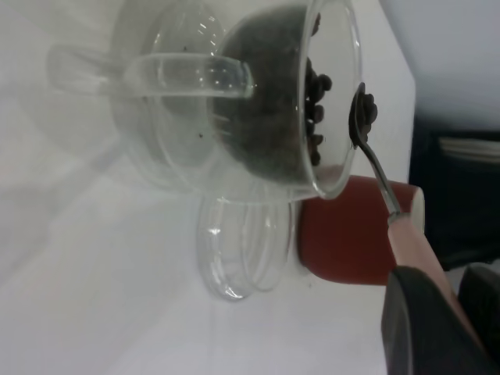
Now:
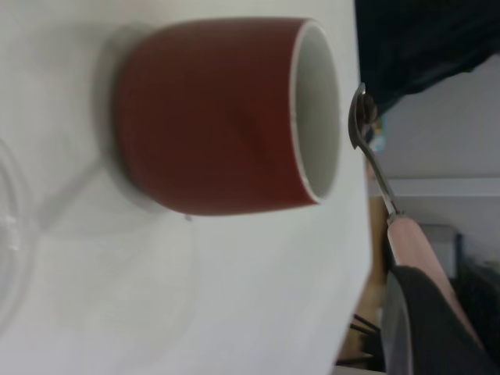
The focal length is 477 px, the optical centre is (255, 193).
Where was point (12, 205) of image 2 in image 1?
[256, 243]
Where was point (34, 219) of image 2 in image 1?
[260, 254]
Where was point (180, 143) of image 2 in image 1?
[337, 234]
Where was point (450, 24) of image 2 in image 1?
[475, 219]
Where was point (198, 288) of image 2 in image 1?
[300, 341]
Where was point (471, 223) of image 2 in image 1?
out of view
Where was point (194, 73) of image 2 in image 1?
[353, 199]
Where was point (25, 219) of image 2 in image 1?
[258, 252]
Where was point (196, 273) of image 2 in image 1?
[302, 330]
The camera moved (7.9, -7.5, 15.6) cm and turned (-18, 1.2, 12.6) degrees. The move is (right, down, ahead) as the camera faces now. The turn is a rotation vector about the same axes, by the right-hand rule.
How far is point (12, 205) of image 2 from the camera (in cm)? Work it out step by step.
Same point in image 1: (256, 243)
Lens distortion: small
Without the rotation = (256, 243) rotated by (18, -1.2, -12.6) degrees = (240, 92)
Shift in x = 240 - 12 = 228 px
Pixels from centre = 240 - 255 = -15 px
Depth = (focal length · move right - pixels from centre · move ahead) / shift = (477 · 7.9 - (-15) · 15.6) / 228 = (3768.3 - (-234)) / 228 = 4002.3 / 228 = 17.6 cm
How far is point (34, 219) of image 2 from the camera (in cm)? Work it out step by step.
Same point in image 1: (260, 254)
Lens distortion: small
Without the rotation = (260, 254) rotated by (18, -1.2, -12.6) degrees = (247, 102)
Shift in x = 247 - 34 = 213 px
Pixels from centre = 247 - 255 = -8 px
Depth = (focal length · move right - pixels from centre · move ahead) / shift = (477 · 7.9 - (-8) · 15.6) / 213 = (3768.3 - (-124.8)) / 213 = 3893.1 / 213 = 18.3 cm
